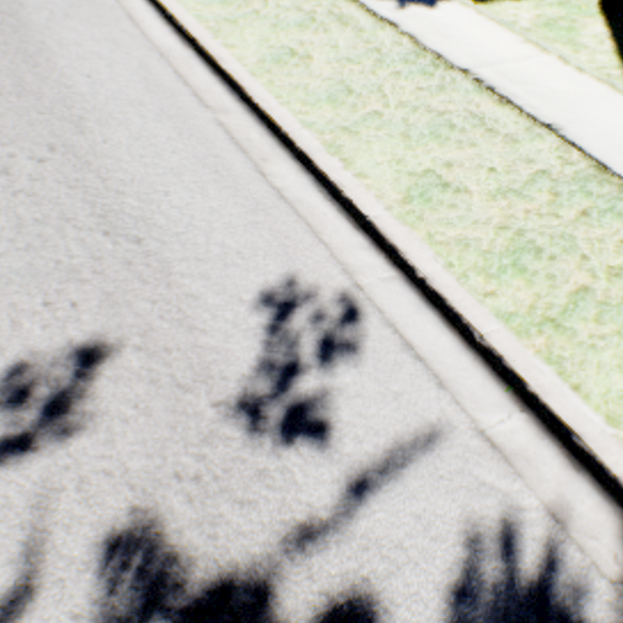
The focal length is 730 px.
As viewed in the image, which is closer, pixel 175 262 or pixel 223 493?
pixel 223 493

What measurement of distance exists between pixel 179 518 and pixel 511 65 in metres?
5.57

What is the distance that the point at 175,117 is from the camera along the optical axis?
21.1 feet

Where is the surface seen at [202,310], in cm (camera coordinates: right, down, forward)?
(-63, -3, 465)

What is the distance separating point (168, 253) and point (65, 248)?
2.16ft

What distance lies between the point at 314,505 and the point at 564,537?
1182 millimetres

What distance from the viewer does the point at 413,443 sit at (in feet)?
12.8

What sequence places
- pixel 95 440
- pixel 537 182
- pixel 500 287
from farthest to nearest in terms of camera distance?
pixel 537 182 > pixel 500 287 > pixel 95 440

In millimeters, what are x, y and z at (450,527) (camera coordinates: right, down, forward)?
(668, 992, 3545)

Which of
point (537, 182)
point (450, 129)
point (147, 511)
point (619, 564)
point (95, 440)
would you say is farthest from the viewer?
point (450, 129)

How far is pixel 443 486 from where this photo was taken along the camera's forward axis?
370cm

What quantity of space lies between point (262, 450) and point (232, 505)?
1.05 feet

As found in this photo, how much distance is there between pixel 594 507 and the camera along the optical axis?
3587mm

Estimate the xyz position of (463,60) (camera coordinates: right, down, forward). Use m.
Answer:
(1.58, -2.60, 7.17)

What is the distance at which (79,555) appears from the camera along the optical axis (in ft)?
11.6

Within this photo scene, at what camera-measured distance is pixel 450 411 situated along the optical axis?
13.2ft

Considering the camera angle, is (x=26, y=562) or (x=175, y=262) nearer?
(x=26, y=562)

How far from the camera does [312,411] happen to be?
4.07 metres

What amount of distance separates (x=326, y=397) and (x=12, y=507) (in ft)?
5.00

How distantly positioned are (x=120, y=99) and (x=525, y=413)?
15.1 ft

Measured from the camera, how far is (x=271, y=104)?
6.39m

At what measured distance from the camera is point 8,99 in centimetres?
662

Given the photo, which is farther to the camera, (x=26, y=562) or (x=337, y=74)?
(x=337, y=74)
